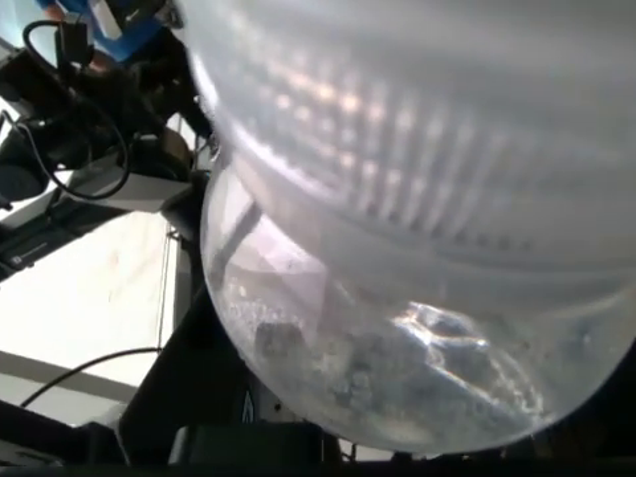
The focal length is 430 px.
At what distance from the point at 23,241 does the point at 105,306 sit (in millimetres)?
921

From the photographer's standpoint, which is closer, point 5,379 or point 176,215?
point 176,215

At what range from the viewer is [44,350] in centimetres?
147.0

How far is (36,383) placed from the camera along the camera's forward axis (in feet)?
4.67

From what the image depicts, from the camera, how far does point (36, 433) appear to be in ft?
1.02

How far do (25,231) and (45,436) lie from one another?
315 millimetres

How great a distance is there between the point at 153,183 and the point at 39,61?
0.16 meters

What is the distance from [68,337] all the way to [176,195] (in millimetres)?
1159

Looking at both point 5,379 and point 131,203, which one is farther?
point 5,379

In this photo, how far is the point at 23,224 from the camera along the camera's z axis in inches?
21.18

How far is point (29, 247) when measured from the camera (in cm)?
54.9

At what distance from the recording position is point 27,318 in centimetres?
147.2

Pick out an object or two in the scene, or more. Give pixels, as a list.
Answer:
- water bottle (449, 227)

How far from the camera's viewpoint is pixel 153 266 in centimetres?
140.0

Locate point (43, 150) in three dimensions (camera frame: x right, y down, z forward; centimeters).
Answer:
(-29.4, -9.5, 47.7)

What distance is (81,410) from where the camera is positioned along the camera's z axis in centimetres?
152.9

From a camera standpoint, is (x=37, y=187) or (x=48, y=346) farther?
(x=48, y=346)

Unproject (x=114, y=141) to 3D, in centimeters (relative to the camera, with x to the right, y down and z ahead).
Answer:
(-22.6, -10.9, 49.3)
